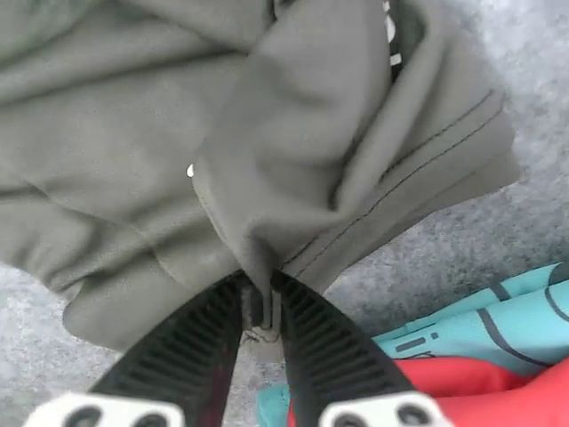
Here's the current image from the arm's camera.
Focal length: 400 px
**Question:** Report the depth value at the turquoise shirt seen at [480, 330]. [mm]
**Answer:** 153

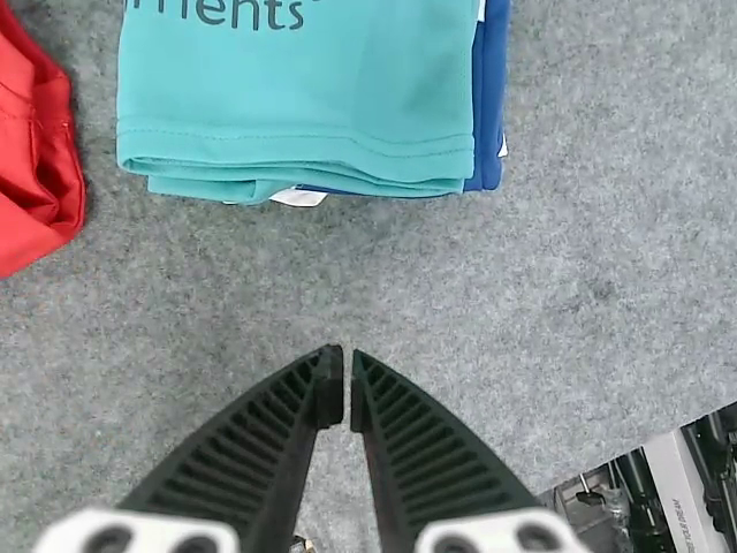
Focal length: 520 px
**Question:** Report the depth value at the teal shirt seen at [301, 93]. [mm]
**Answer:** 213

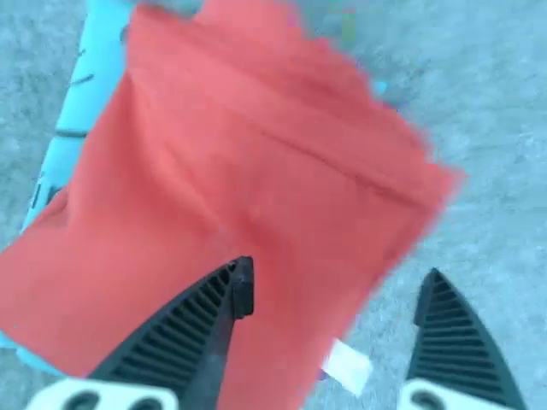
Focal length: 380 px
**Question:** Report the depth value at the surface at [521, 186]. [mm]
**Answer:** 297

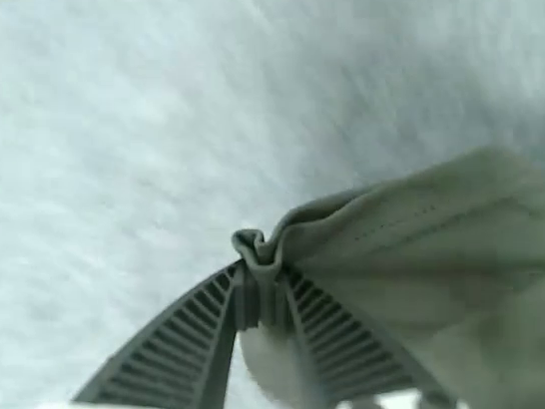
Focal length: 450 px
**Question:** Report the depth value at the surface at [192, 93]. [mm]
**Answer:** 266

